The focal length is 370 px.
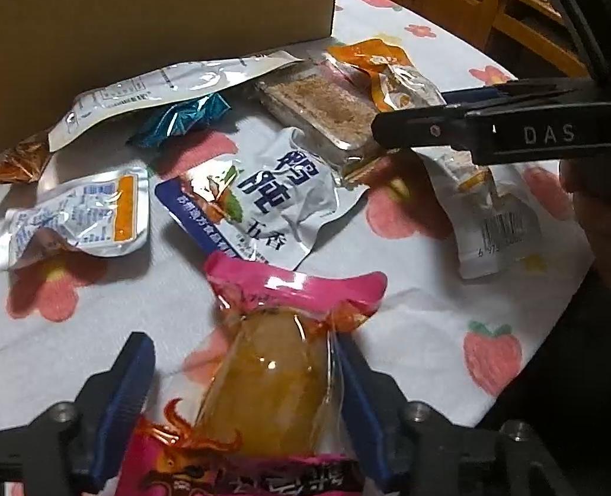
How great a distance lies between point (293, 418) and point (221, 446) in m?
0.023

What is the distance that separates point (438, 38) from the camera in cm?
34.5

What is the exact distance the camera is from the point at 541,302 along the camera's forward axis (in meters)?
0.165

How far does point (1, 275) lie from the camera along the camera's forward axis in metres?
0.138

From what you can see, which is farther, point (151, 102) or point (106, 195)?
point (151, 102)

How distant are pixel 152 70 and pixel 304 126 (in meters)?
0.131

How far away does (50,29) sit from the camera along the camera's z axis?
0.503ft

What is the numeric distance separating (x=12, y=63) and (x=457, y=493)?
28.5 centimetres

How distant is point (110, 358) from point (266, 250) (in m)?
0.082

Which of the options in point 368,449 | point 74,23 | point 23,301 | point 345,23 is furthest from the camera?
point 345,23

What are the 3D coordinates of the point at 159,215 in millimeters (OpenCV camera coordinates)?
(-72, -17, 170)

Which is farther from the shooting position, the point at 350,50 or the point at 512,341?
the point at 350,50

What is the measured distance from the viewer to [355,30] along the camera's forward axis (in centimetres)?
32.6

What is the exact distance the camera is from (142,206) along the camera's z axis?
6.39 inches

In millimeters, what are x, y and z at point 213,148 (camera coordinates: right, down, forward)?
(-53, -58, 201)

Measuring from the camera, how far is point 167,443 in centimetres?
10.0

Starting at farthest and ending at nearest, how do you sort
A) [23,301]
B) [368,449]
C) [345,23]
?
[345,23] → [23,301] → [368,449]

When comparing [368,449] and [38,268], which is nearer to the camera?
[368,449]

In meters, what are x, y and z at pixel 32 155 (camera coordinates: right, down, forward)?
(-0.169, -0.060, 0.176)

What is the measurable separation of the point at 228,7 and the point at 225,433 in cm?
27.0

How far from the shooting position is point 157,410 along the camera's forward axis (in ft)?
0.387

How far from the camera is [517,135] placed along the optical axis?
0.398ft

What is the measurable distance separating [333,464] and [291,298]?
58 millimetres
